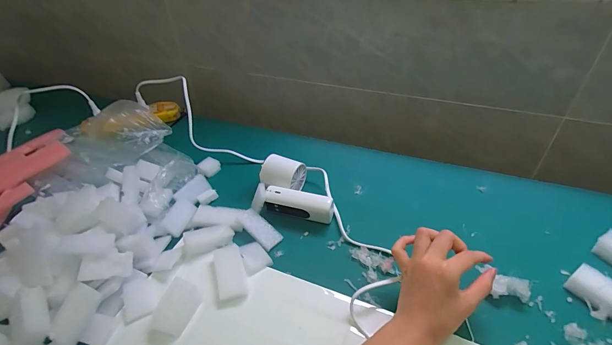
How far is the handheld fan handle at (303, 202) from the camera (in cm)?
46.4
